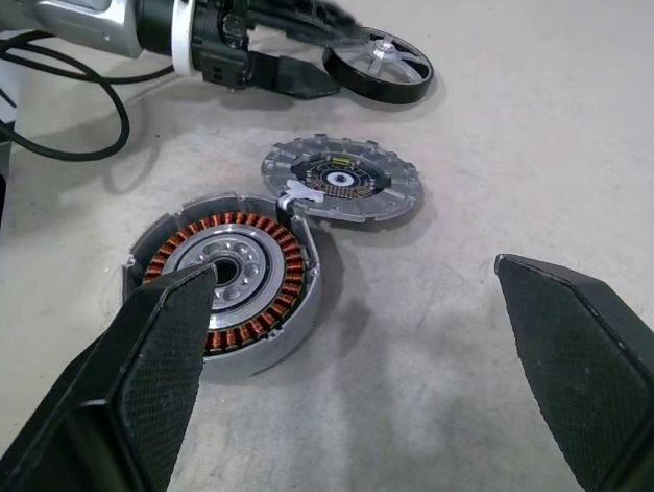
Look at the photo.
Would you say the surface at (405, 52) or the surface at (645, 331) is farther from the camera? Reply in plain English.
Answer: The surface at (405, 52) is deeper.
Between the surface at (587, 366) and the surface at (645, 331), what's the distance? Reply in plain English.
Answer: Somewhere around 10 mm.
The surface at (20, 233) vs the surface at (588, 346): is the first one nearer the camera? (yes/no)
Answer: No
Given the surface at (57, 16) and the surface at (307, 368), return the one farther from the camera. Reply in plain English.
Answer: It would be the surface at (57, 16).
